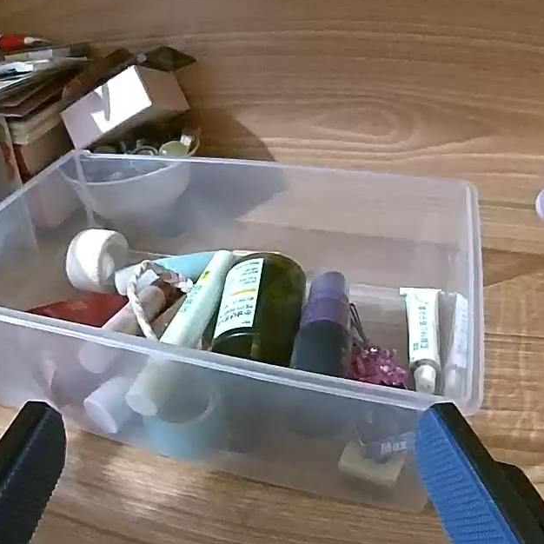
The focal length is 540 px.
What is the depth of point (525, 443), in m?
0.214
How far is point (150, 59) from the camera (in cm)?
36.6
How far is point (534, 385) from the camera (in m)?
0.241
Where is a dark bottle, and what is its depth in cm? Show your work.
Location: (263, 295)
Edge pixels: (221, 298), (300, 314)
Size in the image = sqrt((300 - 221)^2 + (314 - 298)^2) = 81 px
Physical size: about 3.7 cm
Distance = focal length * physical size / size in the image = 540 * 3.7 / 81 = 24.7 cm
